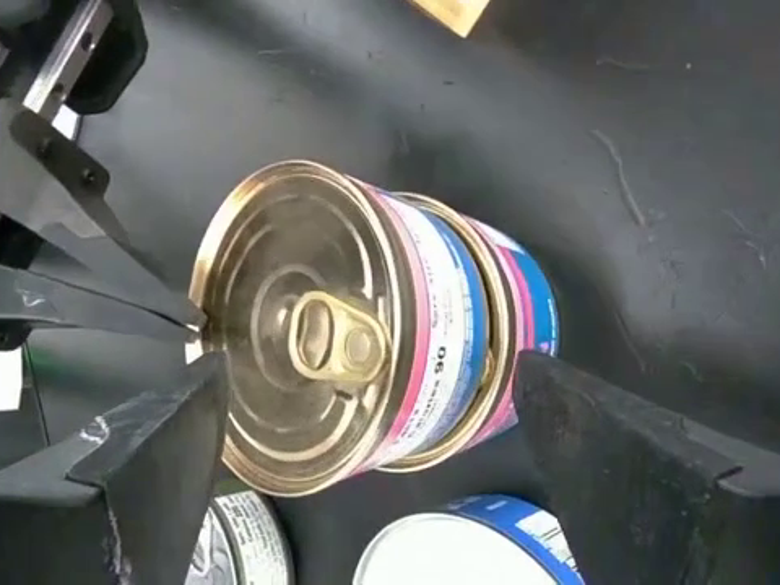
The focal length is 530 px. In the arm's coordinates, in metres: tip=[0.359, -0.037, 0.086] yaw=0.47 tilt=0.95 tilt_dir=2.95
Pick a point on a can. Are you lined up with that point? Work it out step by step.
Can: at (486, 541)
Going straight down, the gripper lands at: (413, 379)
Error right in the picture ~ -0.013 m (measured in the arm's xy plane; from this camera angle, the point appears right of the landing spot)
Error up in the picture ~ -0.045 m
Picture right, in the arm's axes = (cos(yaw), sin(yaw)) = (cos(0.47), sin(0.47)) = (0.892, 0.453)
Picture up, in the arm's axes = (-sin(yaw), cos(yaw)) = (-0.453, 0.892)
Move = error right * picture right + error up * picture up = -0.013 * (0.892, 0.453) + (-0.045) * (-0.453, 0.892) = (0.009, -0.046) m
Goal = tip + move = (0.359, -0.037) + (0.009, -0.046) = (0.368, -0.083) m
Distance to move = sqrt(0.009**2 + (-0.046)**2) = 0.047 m
Lined up (within 0.02 m)? 0.047 >= 0.02, so no
